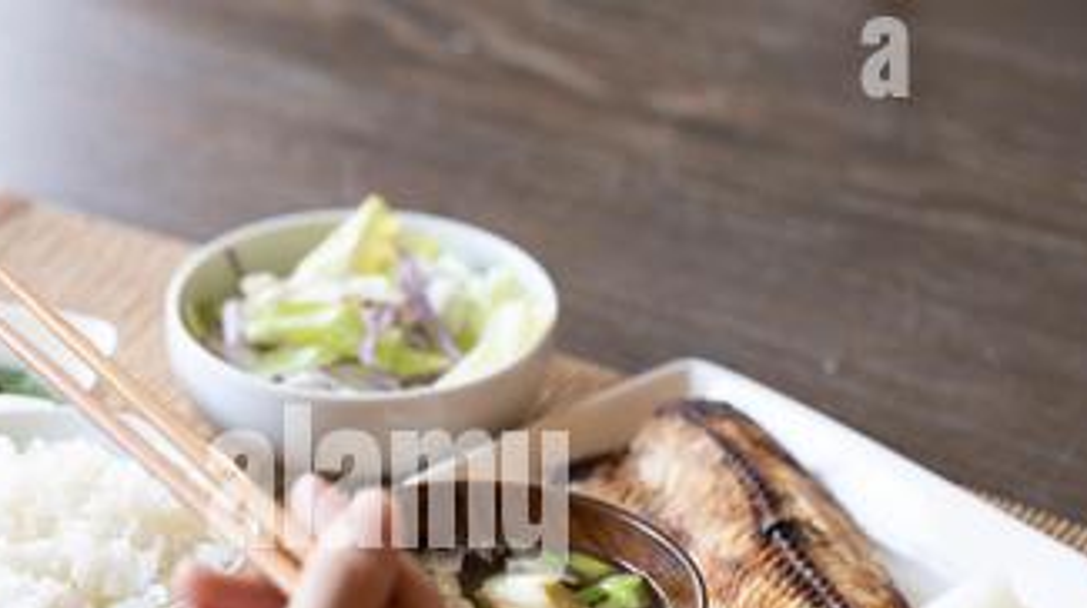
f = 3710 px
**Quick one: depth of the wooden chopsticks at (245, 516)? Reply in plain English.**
The depth at the wooden chopsticks at (245, 516) is 1.04 m.

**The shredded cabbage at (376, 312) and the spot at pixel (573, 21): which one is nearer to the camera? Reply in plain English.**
Between the shredded cabbage at (376, 312) and the spot at pixel (573, 21), the one closer to the camera is the shredded cabbage at (376, 312).

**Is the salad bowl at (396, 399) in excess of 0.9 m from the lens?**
Yes.

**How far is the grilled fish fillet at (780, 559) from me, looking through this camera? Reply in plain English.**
Seen from the camera, the grilled fish fillet at (780, 559) lies at a depth of 1.19 m.

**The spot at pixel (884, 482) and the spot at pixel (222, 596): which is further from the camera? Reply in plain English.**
Between the spot at pixel (884, 482) and the spot at pixel (222, 596), the greater distance from the camera belongs to the spot at pixel (884, 482).

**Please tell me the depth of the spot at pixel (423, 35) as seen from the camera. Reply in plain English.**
Along the camera's viewing axis, the spot at pixel (423, 35) is 1.66 m out.

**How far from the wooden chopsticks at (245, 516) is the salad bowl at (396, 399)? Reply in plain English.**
Measured in 3D, the distance from the salad bowl at (396, 399) to the wooden chopsticks at (245, 516) is 0.23 m.

